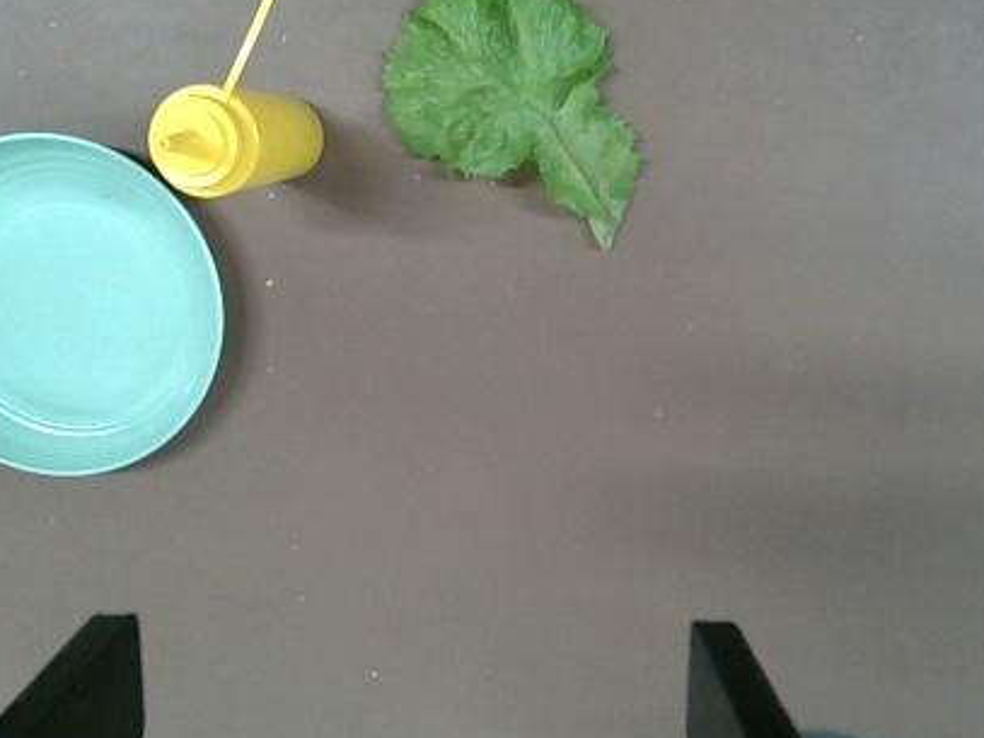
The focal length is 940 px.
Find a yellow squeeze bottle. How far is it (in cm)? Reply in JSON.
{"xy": [228, 139], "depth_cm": 38.8}
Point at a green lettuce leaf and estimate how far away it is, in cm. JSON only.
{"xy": [496, 61], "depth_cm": 51.5}
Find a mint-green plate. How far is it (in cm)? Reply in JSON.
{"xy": [51, 284], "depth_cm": 54.6}
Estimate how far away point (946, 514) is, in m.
0.558
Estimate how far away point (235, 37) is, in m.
0.525
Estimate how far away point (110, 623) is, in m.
0.145
